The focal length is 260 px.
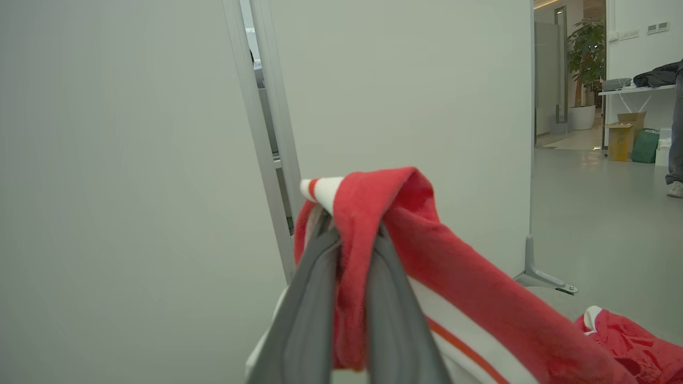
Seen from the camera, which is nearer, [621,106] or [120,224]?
[120,224]

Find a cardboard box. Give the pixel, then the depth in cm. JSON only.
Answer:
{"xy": [619, 141], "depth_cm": 239.1}

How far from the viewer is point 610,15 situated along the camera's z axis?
250.1 cm

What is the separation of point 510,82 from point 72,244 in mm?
1245

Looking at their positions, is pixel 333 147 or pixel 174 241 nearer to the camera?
pixel 174 241

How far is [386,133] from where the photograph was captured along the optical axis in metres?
0.687

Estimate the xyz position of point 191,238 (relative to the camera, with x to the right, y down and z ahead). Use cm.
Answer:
(-29.3, 10.6, 50.3)

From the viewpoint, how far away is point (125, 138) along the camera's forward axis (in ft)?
1.422

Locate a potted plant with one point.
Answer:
[584, 50]

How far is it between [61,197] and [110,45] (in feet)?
0.861

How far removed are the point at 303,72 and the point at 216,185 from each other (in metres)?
0.300

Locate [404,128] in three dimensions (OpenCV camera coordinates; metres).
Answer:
(0.171, -0.151, 0.712)

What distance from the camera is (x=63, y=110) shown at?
38.9cm

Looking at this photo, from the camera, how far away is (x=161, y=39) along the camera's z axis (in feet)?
1.437

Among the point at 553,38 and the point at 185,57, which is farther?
the point at 553,38

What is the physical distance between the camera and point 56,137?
389 millimetres

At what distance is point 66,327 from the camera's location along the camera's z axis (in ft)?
1.382

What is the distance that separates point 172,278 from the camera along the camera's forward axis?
49.4 cm

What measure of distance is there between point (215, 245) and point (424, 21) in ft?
2.499
